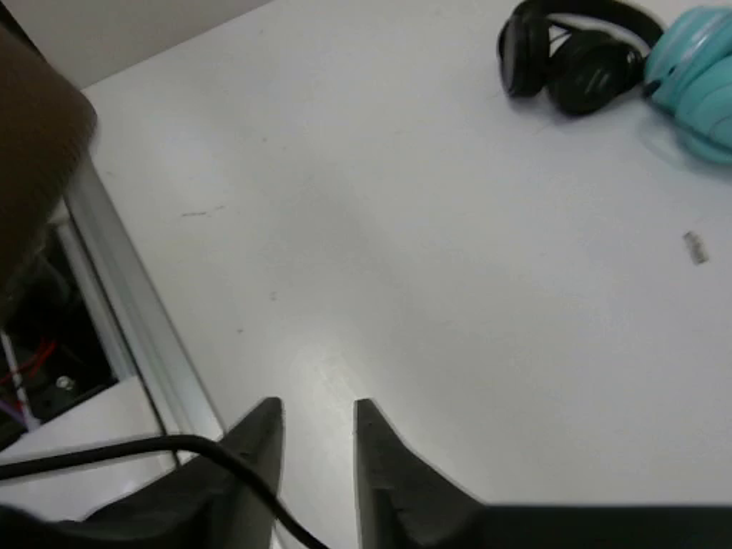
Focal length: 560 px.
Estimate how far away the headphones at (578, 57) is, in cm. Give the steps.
Actual size ≈ 12.4 cm
Endpoints: (499, 57), (642, 57)
Size in the image = 642 − 499 = 143 px
Depth = focal length × actual size ÷ size in the image = 560 × 12.4 ÷ 143 = 48.6 cm
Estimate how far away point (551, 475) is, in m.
0.367
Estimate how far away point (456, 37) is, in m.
0.598
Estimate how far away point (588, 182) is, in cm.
48.1
